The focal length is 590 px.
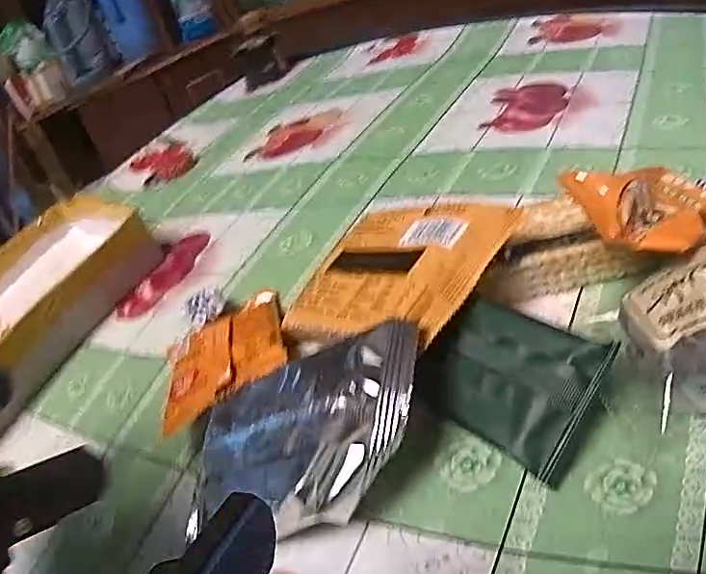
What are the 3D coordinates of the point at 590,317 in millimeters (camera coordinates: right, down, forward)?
(95, 12, 224)

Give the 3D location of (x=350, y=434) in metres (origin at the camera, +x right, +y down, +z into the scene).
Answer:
(-0.002, 0.046, 0.182)

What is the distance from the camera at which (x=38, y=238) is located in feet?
1.634

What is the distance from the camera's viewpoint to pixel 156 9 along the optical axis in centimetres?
154.9

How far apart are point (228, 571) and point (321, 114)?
0.485m

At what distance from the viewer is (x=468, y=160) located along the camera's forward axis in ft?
1.188

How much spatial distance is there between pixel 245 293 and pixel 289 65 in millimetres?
489

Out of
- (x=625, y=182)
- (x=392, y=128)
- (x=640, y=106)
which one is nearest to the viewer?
(x=625, y=182)

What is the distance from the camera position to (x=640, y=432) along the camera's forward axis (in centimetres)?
17.4

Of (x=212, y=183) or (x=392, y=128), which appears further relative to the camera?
(x=212, y=183)

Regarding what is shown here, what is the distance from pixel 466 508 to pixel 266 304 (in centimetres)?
14.6

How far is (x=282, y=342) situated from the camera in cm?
25.8

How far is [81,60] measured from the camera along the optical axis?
65.09 inches

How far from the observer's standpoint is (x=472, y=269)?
217mm

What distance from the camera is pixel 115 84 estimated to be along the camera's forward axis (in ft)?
5.202

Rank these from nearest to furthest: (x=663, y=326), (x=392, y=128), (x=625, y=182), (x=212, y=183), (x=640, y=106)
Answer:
(x=663, y=326)
(x=625, y=182)
(x=640, y=106)
(x=392, y=128)
(x=212, y=183)

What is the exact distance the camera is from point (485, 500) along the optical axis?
0.587ft

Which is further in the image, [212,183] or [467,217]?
[212,183]

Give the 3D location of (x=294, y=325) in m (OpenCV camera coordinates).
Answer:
(-0.026, 0.016, 0.257)

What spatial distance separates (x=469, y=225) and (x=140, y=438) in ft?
0.600

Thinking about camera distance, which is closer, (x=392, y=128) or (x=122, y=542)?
(x=122, y=542)

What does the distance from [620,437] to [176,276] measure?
29.6cm

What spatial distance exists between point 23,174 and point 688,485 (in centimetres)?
266.3
